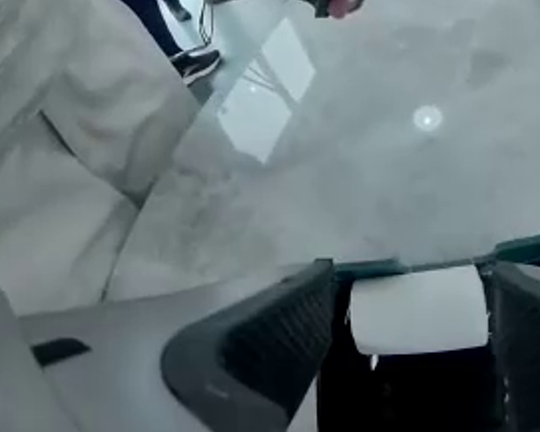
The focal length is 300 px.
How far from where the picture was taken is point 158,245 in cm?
31.0

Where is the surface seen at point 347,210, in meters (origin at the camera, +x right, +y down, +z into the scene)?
(0.058, -0.003, 0.234)

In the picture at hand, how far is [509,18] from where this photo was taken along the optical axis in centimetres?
19.9

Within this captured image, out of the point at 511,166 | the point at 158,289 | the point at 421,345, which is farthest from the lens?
the point at 158,289

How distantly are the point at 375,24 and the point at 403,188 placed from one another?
20.4cm

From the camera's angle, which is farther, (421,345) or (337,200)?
(337,200)

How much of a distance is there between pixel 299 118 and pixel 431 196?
14.5 cm

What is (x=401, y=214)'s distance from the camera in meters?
0.212

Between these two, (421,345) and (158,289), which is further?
(158,289)

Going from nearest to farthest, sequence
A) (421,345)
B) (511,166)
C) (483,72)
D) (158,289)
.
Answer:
(421,345) → (511,166) → (483,72) → (158,289)

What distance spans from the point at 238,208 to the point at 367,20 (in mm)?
249

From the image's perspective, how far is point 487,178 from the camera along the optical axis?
185 millimetres

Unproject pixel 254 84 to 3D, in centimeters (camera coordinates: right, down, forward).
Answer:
(-2.5, -14.1, 32.5)

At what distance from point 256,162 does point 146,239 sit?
0.435 feet

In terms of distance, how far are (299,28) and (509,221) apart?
12.59 inches

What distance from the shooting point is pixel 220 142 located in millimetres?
316

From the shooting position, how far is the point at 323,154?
0.846 ft

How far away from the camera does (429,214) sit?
202 mm

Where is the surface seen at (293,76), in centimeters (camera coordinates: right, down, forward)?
(1.8, -14.5, 30.4)

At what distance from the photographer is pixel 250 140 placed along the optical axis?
0.300m

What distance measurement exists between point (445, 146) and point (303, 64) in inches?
7.16

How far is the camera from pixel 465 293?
0.131 m

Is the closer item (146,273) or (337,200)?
(337,200)
